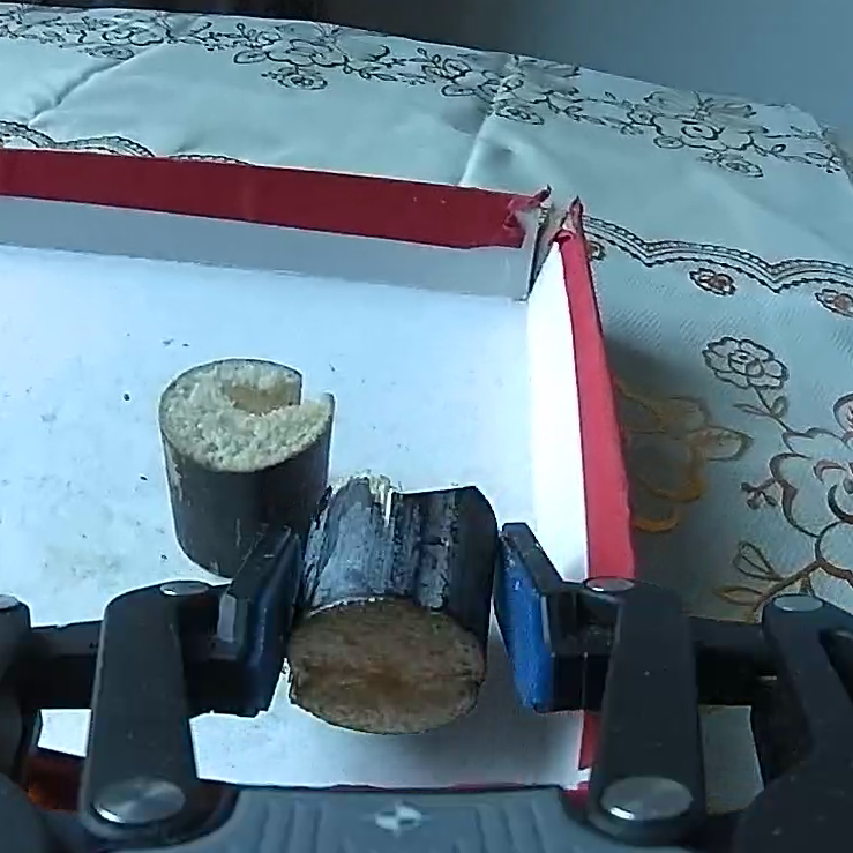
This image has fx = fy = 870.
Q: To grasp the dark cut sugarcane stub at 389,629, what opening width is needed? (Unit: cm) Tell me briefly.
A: Probably around 2.6 centimetres.
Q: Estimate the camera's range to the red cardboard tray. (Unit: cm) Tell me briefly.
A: Maybe 19.3 centimetres.
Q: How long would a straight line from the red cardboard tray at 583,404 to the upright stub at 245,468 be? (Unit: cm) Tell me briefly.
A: I get 8.0 centimetres.
